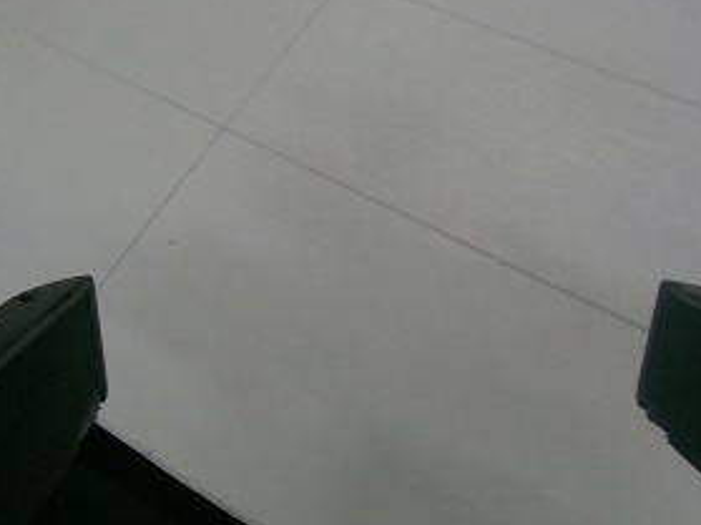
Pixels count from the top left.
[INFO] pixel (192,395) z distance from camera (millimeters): 166
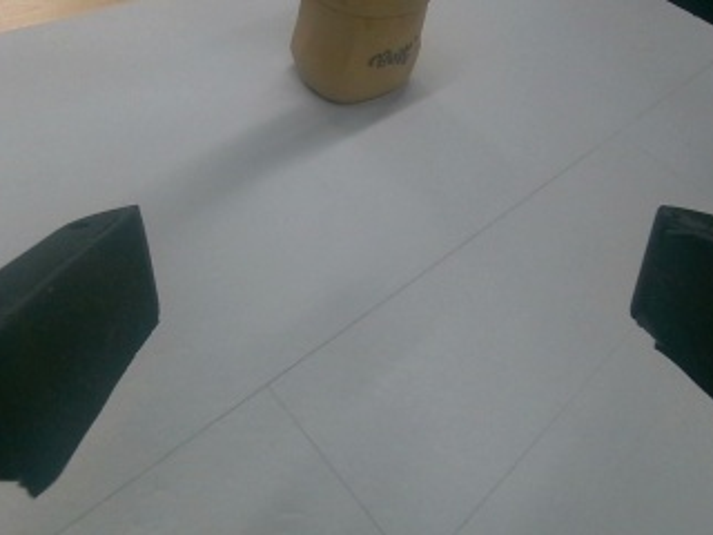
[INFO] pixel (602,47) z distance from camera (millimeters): 413
